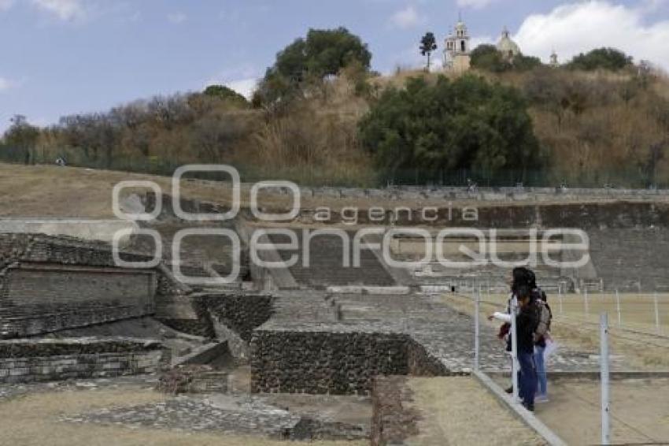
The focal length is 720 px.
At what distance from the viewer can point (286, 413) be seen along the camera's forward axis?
8898mm

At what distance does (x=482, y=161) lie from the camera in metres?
49.2

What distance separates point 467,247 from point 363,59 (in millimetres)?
45955

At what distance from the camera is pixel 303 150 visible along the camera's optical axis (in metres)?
61.8

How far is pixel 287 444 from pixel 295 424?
0.74m

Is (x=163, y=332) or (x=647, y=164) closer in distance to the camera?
(x=163, y=332)

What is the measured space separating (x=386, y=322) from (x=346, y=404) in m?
3.46

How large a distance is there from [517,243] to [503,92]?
17723 millimetres

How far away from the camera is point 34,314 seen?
43.9 feet

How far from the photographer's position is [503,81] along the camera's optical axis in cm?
7288

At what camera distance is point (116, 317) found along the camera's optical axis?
16656mm

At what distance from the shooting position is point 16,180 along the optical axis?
1615 inches

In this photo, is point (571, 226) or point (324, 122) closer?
point (571, 226)

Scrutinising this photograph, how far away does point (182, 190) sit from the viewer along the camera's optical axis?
42.8 metres

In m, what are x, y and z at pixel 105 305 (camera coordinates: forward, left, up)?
(16.41, 5.22, -1.87)

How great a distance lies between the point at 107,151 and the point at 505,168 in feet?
107

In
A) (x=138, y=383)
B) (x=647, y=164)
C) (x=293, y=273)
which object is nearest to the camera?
(x=138, y=383)

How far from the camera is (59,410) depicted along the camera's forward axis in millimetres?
8578

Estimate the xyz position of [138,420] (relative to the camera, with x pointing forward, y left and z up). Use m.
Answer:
(8.11, 2.20, -2.22)

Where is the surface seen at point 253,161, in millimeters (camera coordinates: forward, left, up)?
(61750, 6981, 5295)

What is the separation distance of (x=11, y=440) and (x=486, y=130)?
1731 inches

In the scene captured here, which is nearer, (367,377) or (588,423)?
(588,423)

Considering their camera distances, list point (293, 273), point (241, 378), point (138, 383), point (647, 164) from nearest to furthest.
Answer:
point (138, 383), point (241, 378), point (293, 273), point (647, 164)
